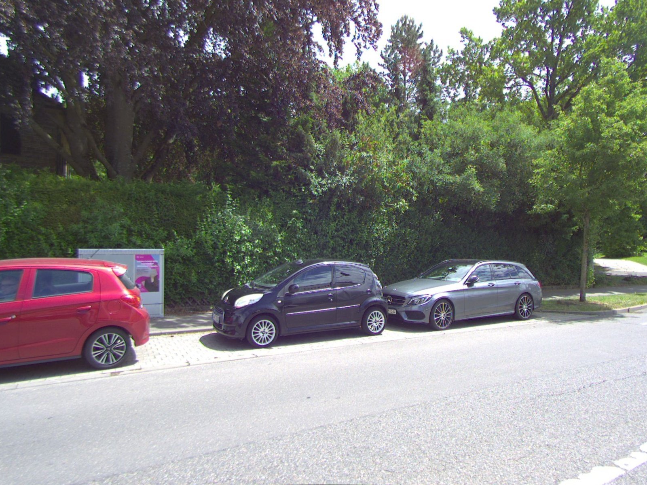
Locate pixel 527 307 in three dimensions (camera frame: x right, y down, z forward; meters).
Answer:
(5.14, 1.57, 9.91)

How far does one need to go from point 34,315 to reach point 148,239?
15.3 ft

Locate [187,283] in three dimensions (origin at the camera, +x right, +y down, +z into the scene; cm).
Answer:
(-342, 100, 1011)

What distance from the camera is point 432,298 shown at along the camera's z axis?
8.44 m

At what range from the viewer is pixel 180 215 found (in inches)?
411

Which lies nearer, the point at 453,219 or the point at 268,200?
the point at 268,200

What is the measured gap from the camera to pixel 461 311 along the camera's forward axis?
9.01 m

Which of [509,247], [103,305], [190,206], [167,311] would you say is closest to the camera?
[103,305]

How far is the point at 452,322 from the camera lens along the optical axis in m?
9.10

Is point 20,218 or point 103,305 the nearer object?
point 103,305

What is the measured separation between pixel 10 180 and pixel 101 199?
6.93 feet

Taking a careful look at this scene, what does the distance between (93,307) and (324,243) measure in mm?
7293

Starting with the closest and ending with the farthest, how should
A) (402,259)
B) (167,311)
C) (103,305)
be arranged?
(103,305) → (167,311) → (402,259)

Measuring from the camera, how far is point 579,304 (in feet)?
36.9

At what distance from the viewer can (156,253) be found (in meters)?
9.29

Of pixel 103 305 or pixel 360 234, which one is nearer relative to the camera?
pixel 103 305

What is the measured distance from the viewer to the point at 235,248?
10721 mm

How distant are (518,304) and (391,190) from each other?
6.25 meters

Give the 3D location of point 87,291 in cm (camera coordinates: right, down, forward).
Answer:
(-323, 64, 549)

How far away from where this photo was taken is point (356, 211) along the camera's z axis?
511 inches

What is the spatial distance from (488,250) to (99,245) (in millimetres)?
13196

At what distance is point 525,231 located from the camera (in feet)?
54.4

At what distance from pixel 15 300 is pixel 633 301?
15.6 metres
